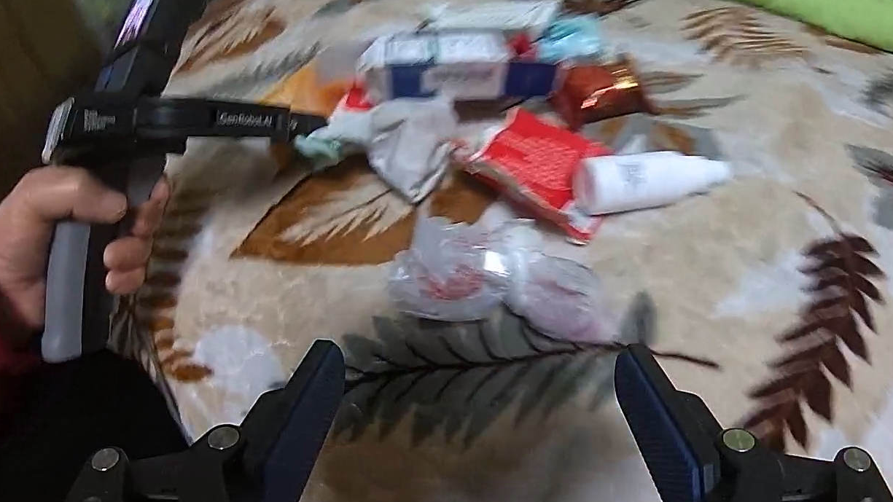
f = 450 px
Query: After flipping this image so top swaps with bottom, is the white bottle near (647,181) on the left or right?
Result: right
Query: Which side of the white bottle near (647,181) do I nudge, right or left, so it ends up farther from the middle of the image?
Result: left
